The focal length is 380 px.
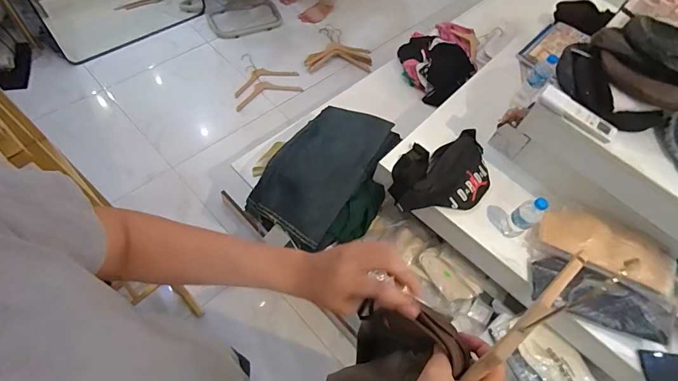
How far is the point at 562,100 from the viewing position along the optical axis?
0.90m

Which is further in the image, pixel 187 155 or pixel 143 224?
pixel 187 155

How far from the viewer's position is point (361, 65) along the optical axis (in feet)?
7.00

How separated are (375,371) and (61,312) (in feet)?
1.27

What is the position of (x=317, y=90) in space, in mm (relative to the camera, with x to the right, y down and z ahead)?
(-112, -525, 2020)

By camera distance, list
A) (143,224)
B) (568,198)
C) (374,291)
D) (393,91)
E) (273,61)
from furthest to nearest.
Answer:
(273,61) > (393,91) > (568,198) > (143,224) > (374,291)

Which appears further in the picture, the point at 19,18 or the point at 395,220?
the point at 19,18

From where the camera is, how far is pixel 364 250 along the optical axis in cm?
39.7

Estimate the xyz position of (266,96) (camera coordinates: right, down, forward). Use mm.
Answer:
(-371, -481, 1963)

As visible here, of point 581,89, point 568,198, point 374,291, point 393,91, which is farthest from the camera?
point 393,91

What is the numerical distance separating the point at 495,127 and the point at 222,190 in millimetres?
1071

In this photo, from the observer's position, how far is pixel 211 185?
163.6cm

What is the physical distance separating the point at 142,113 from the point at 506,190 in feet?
5.62

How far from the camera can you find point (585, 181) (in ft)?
3.44

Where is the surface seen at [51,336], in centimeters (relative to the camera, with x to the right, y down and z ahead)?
(-17.6, 8.9, 23.4)

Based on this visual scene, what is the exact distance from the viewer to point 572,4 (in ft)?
5.05

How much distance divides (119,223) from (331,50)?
1924 millimetres

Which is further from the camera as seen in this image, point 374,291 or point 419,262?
point 419,262

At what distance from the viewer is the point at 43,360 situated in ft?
0.73

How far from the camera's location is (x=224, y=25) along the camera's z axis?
7.041ft

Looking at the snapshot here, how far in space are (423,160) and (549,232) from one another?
1.288ft

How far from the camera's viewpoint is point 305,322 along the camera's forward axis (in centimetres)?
135.7

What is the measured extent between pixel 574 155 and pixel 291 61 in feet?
4.89
